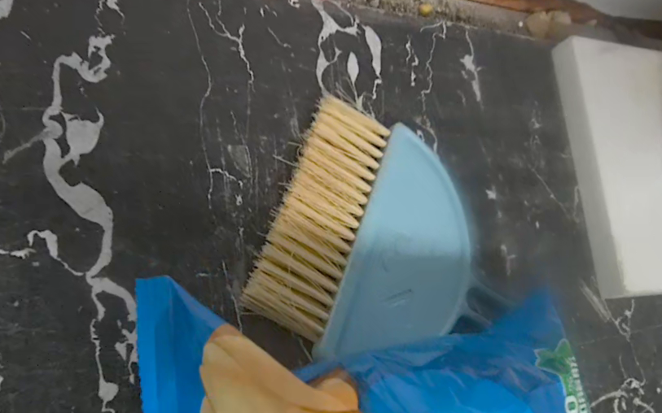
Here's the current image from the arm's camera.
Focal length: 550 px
- measured depth of the surface at column 487, row 68: 34 cm
- viewer distance to the surface at column 55, row 107: 22 cm
- closest between the surface at column 343, row 325 and the surface at column 137, row 409: The surface at column 137, row 409
- the surface at column 603, row 60 depth: 36 cm
- the surface at column 604, row 306 z-depth: 33 cm
